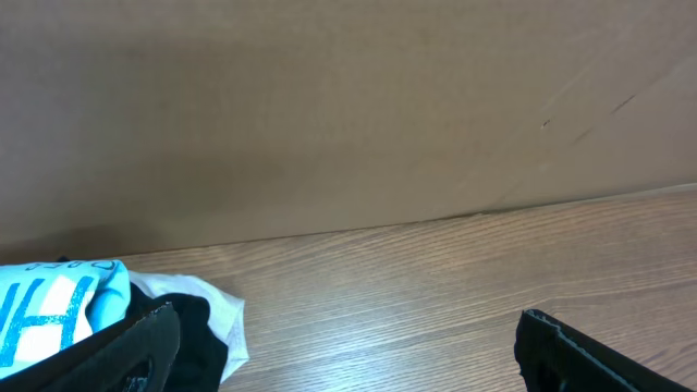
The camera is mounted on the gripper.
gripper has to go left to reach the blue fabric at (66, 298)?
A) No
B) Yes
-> B) Yes
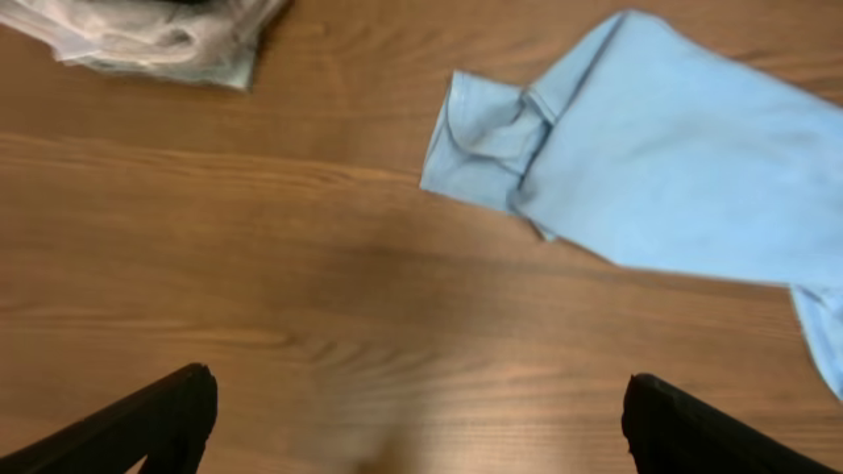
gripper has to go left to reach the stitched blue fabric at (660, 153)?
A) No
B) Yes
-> A) No
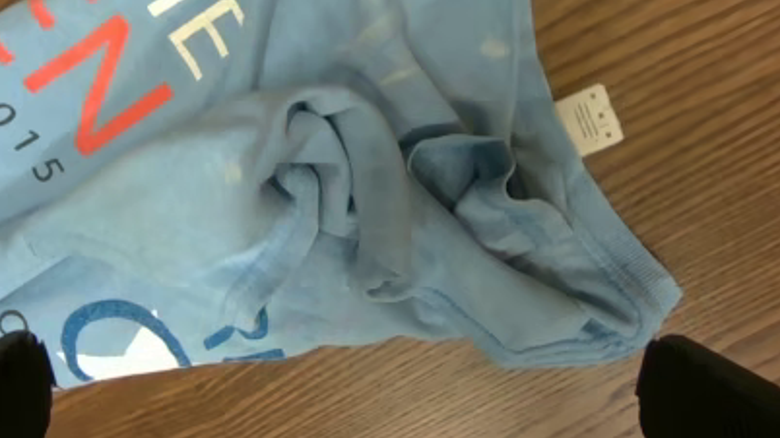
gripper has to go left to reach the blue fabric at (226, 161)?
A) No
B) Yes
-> B) Yes
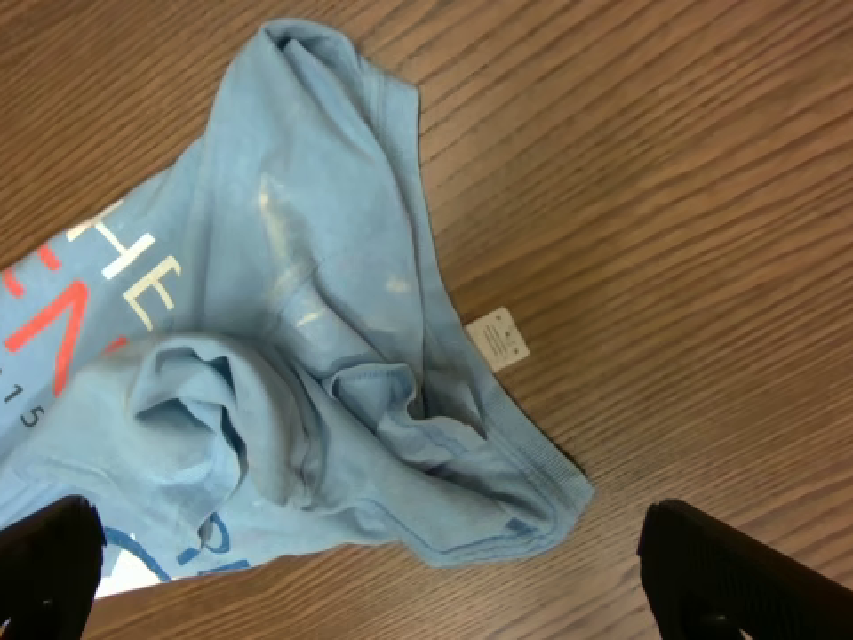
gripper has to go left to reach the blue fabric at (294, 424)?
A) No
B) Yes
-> B) Yes
